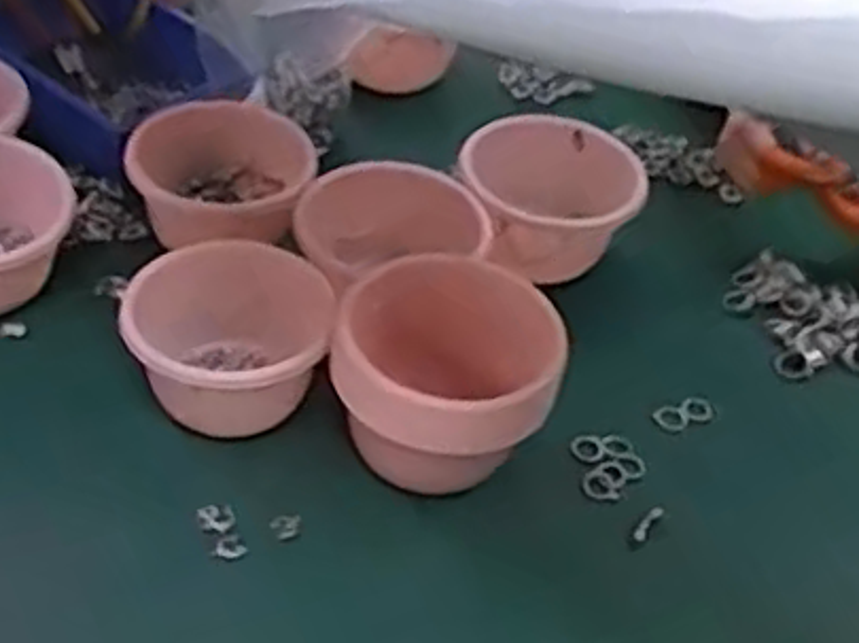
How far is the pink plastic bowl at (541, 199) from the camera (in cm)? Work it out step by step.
Edges: (456, 175), (647, 175)
Physical size ≈ 16.1 cm
Apparent size = 647 - 456 = 191 px
Focal length ≈ 1200 px
Distance = focal length * physical size / apparent size = 1200 * 16.1 / 191 = 101.2 cm
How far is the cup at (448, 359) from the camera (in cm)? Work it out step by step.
Edges: (442, 253), (442, 496)
Physical size ≈ 16.8 cm
Apparent size = 496 - 253 = 243 px
Distance = focal length * physical size / apparent size = 1200 * 16.8 / 243 = 83.0 cm
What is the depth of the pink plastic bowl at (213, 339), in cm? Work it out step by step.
Edges: (117, 328), (331, 328)
Physical size ≈ 15.5 cm
Apparent size = 331 - 117 = 214 px
Distance = focal length * physical size / apparent size = 1200 * 15.5 / 214 = 86.9 cm
